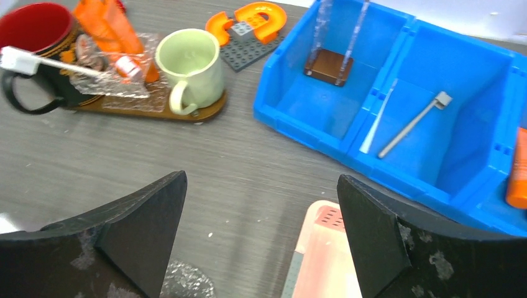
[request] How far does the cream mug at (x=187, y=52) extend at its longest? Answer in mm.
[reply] Maybe 115 millimeters.
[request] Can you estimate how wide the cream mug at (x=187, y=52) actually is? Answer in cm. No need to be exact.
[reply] About 8 centimeters.
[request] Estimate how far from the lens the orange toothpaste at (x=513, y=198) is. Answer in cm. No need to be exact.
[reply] The orange toothpaste at (x=513, y=198) sits about 38 centimeters away.
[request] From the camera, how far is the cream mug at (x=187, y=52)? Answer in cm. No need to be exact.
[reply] Close to 41 centimeters.
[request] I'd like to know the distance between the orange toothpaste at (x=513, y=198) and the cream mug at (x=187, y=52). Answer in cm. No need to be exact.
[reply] Approximately 52 centimeters.
